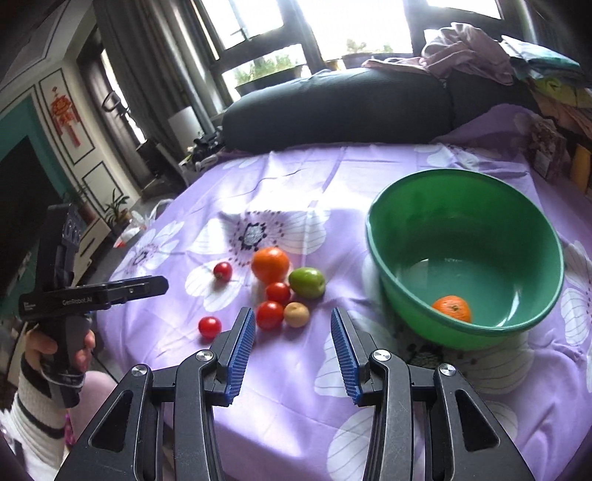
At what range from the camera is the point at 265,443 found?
12.5 cm

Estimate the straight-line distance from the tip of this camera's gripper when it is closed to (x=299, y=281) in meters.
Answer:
0.111

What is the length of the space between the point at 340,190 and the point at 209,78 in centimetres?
138.5

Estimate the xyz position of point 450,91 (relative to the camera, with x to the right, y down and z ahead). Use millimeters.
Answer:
(389, -407, 358)

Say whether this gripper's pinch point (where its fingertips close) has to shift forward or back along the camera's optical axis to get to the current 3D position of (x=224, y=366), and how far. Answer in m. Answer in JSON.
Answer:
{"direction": "back", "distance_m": 0.061}

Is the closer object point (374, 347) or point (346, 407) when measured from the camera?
point (374, 347)

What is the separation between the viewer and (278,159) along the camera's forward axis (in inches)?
22.22

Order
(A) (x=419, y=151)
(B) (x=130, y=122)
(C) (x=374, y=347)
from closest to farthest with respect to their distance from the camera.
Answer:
1. (C) (x=374, y=347)
2. (A) (x=419, y=151)
3. (B) (x=130, y=122)

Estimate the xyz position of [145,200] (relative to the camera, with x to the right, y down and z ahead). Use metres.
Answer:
(-1.663, -0.600, 2.104)

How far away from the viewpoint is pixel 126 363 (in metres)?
0.224

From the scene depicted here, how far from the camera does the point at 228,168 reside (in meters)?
0.640

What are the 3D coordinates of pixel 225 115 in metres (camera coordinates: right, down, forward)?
(-0.259, -0.516, 0.707)

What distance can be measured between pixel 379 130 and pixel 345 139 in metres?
0.098

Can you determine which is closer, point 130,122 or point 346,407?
point 346,407

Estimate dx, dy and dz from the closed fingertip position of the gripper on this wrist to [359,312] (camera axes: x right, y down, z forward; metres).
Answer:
(0.053, 0.012, 0.051)

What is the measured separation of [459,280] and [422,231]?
8.0 cm

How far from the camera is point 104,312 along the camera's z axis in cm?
34.3

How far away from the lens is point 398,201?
0.233 metres

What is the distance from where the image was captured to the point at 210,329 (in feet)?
0.772

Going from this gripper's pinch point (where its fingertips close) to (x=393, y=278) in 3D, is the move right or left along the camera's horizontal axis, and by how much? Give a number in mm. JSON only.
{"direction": "right", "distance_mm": 65}

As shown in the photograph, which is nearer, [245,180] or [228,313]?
[228,313]

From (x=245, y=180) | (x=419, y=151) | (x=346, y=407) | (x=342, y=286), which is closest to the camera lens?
(x=346, y=407)

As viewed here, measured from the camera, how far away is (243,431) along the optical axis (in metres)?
0.137

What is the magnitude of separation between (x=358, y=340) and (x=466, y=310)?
0.436 ft

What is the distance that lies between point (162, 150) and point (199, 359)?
62.17 inches

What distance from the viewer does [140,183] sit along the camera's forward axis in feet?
6.849

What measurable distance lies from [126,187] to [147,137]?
101.4 cm
